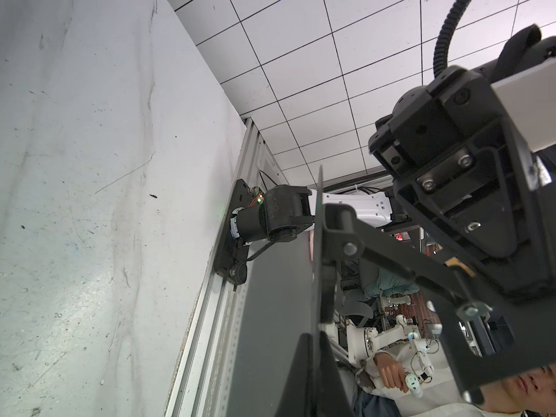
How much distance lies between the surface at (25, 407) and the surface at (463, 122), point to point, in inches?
It comes to 13.2 inches.
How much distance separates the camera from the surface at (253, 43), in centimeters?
Maybe 49.8 centimeters.
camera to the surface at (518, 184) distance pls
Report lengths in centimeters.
Maybe 9.2 centimeters.
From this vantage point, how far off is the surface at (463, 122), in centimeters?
Roughly 11.2 centimeters.
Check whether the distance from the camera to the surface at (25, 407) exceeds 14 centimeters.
Yes
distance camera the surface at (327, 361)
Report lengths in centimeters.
Roughly 7.0 centimeters.
